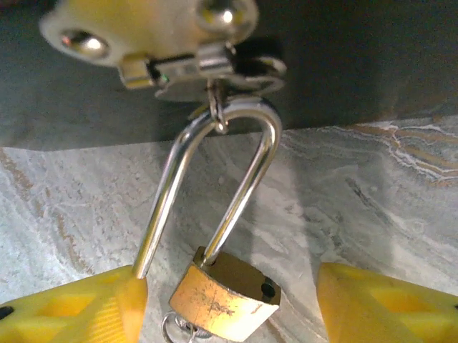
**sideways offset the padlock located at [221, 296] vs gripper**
My estimate is 0.4 cm left.

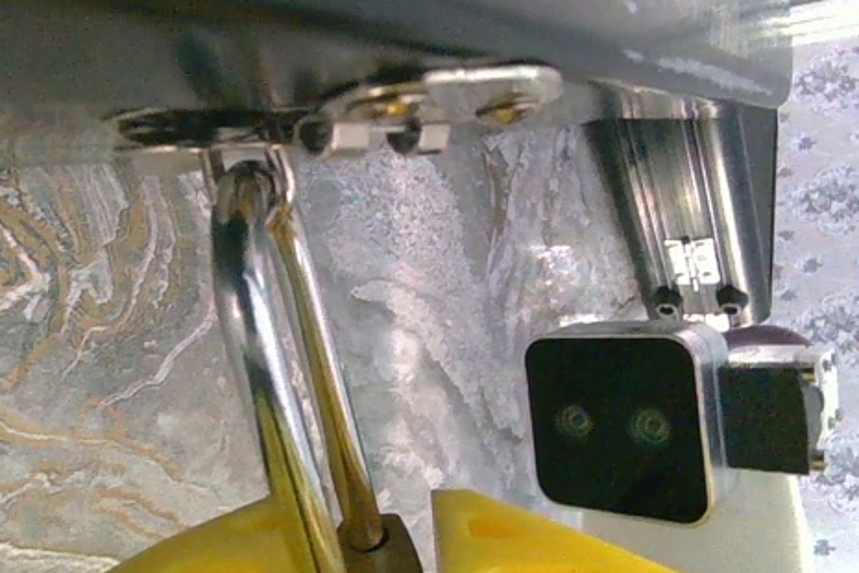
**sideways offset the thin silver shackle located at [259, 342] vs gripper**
My estimate is 1.2 cm left.

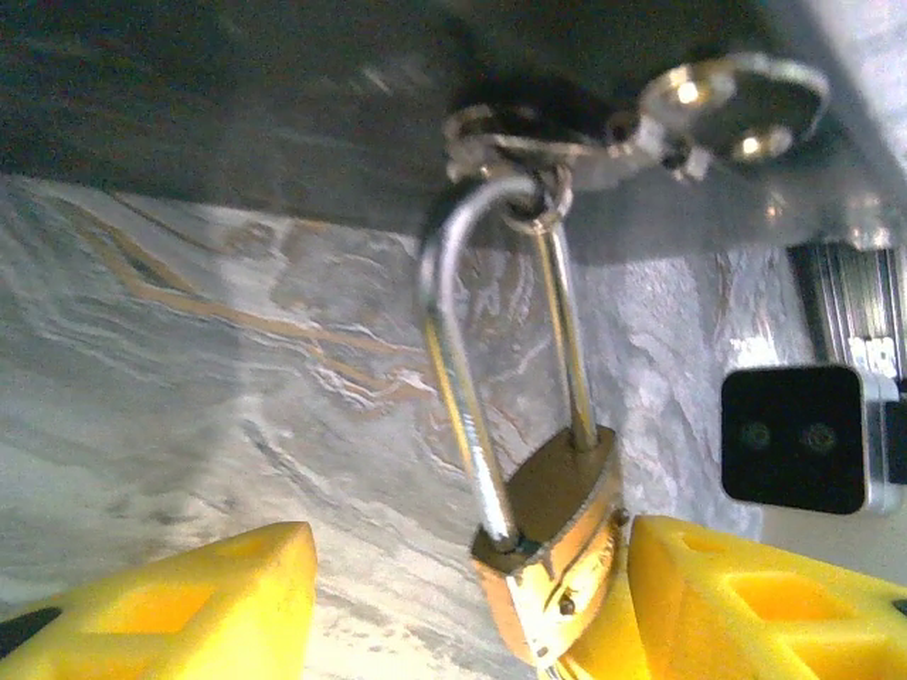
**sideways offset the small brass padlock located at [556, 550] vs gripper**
My estimate is 1.3 cm right.

